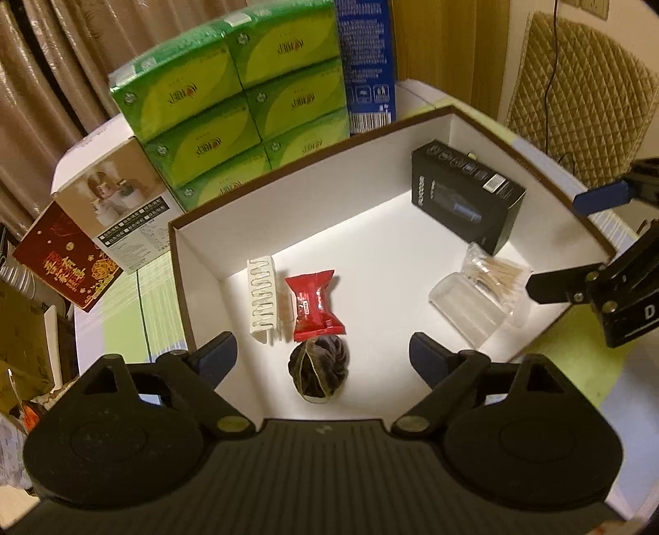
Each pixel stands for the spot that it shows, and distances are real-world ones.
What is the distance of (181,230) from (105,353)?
0.745ft

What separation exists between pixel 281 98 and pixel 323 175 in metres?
0.125

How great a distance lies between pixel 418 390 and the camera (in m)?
0.258

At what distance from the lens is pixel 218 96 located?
0.291m

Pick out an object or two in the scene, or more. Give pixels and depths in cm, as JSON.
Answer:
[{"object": "red gift box", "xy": [66, 264], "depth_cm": 30.5}, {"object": "black box", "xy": [466, 202], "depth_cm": 29.2}, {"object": "red snack packet", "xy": [313, 305], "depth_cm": 30.2}, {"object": "dark scrunchie", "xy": [319, 371], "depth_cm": 23.4}, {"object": "white product box", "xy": [109, 202], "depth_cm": 30.2}, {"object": "white hair clip", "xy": [262, 294], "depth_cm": 29.1}]

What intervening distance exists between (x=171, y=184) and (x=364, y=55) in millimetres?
303

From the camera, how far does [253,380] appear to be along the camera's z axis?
28.1 centimetres

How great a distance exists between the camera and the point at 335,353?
10.20 inches

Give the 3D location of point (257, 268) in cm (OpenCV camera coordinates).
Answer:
(-6.7, 0.7, 30.6)

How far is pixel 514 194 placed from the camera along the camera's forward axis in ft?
0.835

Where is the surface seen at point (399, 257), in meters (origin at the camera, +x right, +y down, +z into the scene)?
(0.085, -0.006, 0.338)

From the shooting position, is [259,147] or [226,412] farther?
[259,147]

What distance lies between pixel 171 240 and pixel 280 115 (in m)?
0.208

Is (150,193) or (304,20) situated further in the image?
(150,193)

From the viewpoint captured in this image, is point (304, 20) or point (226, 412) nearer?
point (226, 412)

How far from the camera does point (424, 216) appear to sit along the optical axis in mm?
361

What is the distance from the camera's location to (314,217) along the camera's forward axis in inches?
13.76

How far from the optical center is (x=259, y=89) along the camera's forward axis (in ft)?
1.020
